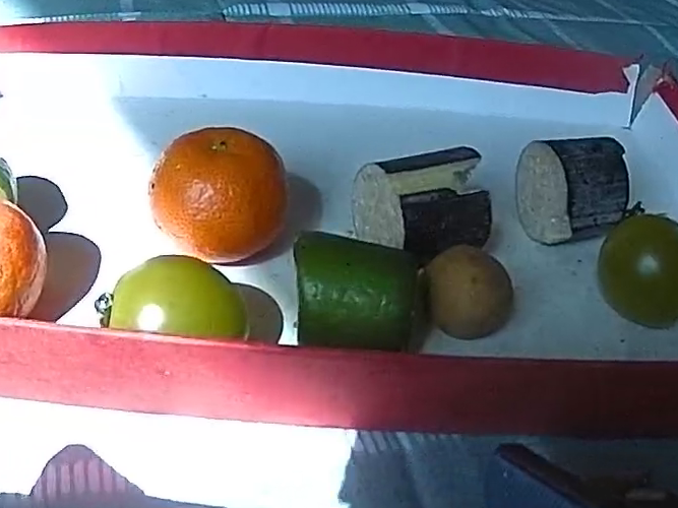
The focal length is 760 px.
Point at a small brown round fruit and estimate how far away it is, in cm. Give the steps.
Location: (469, 288)
Endpoints: (469, 245), (469, 338)
Size in pixels = 338 − 245 = 93 px
Real size ≈ 2.6 cm
Depth = focal length × real size ÷ size in pixels = 760 × 2.6 ÷ 93 = 21.2 cm
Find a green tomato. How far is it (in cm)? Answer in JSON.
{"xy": [650, 269], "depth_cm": 20.2}
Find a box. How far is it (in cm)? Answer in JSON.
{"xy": [79, 105], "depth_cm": 32.4}
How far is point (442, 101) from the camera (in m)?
0.319
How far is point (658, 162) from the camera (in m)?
0.291
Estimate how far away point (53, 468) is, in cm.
17.7
